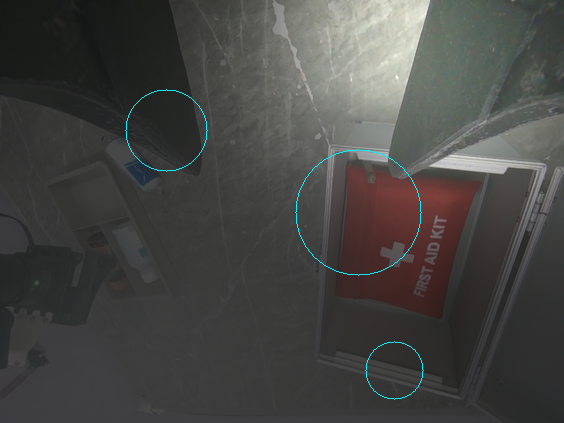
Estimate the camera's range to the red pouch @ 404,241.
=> About 37.9 cm
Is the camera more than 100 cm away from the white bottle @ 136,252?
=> No
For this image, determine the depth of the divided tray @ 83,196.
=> About 55.8 cm
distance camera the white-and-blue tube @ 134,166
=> About 47.7 cm
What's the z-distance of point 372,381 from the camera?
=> About 53.8 cm
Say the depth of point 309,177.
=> About 43.1 cm
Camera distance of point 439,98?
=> About 10.4 cm
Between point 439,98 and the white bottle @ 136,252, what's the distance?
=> About 51.1 cm
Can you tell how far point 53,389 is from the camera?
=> About 67.0 cm
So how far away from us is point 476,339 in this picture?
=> About 32.6 cm
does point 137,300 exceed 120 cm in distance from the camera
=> No
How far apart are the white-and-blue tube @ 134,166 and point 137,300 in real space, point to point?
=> About 24.3 cm
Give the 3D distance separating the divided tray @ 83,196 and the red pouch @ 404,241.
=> About 49.7 cm
